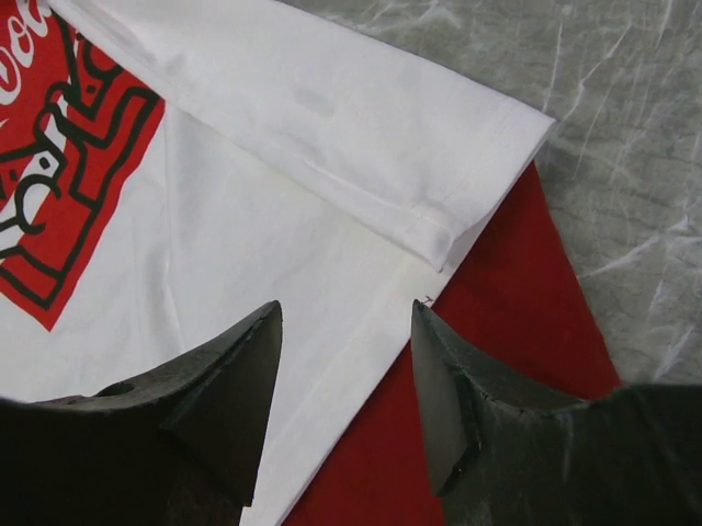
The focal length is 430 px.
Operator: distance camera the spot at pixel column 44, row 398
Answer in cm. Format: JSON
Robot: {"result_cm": 29.8}
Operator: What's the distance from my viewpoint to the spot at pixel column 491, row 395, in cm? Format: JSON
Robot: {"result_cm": 7.2}
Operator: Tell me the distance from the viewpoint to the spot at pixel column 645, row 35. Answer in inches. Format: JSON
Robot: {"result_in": 8.5}
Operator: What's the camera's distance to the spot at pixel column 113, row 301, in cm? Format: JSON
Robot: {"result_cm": 28.6}
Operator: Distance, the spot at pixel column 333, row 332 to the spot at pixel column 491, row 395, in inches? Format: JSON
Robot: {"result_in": 6.6}
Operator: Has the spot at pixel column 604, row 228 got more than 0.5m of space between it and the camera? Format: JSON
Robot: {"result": false}
